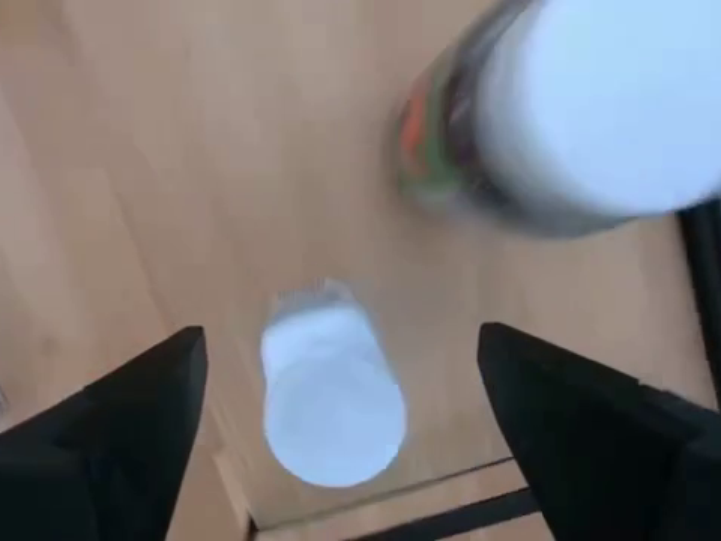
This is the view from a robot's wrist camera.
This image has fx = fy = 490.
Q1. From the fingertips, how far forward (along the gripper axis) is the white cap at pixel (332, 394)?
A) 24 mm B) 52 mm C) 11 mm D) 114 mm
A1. A

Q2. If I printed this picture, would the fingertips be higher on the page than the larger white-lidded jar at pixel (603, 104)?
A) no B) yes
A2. A

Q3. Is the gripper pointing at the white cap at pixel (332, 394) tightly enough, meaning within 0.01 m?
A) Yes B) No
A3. B

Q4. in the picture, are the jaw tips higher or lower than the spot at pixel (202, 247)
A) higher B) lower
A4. B

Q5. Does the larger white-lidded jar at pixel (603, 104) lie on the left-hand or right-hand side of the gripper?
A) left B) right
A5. B

